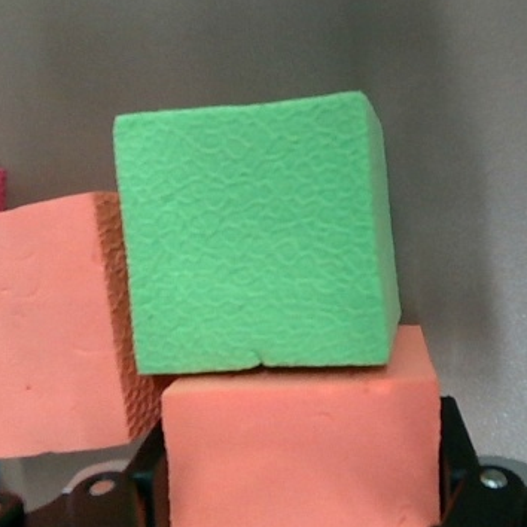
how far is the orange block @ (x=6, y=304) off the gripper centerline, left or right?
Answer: Left: 6.8 centimetres
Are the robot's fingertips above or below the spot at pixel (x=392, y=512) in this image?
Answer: Above
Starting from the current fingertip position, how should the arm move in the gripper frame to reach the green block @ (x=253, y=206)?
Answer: Left: 1.0 centimetres, then up: 6.5 centimetres, then back: 3.5 centimetres
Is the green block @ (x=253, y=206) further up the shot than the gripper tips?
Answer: Yes
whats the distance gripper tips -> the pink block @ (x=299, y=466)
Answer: 4.2 centimetres
